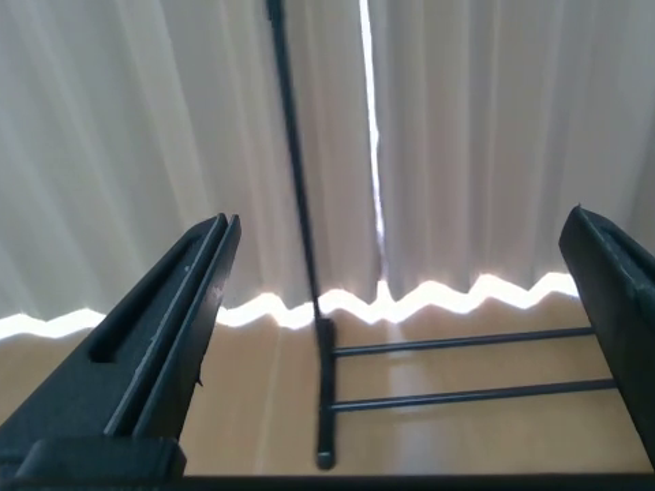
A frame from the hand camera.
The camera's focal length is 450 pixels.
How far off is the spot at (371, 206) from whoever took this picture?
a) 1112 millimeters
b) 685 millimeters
a

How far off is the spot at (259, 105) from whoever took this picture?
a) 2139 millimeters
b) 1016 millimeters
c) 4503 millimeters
b

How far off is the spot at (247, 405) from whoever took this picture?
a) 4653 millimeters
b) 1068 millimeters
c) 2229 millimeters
b

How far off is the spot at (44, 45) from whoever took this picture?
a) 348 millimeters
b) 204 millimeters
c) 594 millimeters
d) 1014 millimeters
d

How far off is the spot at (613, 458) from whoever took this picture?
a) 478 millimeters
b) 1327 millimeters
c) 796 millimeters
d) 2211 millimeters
c

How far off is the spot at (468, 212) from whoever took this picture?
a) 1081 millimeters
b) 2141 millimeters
a

